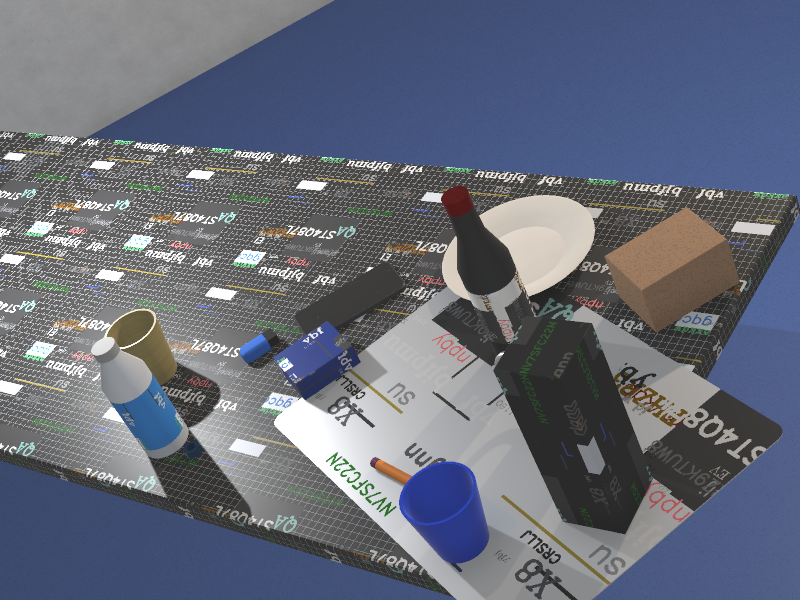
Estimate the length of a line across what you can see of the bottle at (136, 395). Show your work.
True span: about 5.7 cm
Edges: (116, 409), (157, 382)
Apparent span = sqrt((157 - 116)^2 + (409 - 382)^2) = 49 px
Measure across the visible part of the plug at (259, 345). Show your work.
True span: about 5.0 cm
Edges: (242, 357), (275, 335)
Apparent span = sqrt((275 - 242)^2 + (357 - 335)^2) = 40 px
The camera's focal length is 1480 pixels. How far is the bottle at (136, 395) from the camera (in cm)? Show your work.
Distance from the camera = focal length * true span / apparent span = 1480 * 5.7 / 49 = 172.2 cm
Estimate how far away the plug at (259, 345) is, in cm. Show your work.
Distance from the camera = focal length * true span / apparent span = 1480 * 5.0 / 40 = 185.0 cm
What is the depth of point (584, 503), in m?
1.425
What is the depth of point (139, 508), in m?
2.839
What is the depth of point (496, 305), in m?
1.600
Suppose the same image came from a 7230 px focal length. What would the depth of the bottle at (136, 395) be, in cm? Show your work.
Distance from the camera = focal length * true span / apparent span = 7230 * 5.7 / 49 = 841.0 cm
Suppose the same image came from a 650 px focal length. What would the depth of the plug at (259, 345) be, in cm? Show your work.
Distance from the camera = focal length * true span / apparent span = 650 * 5.0 / 40 = 81.2 cm
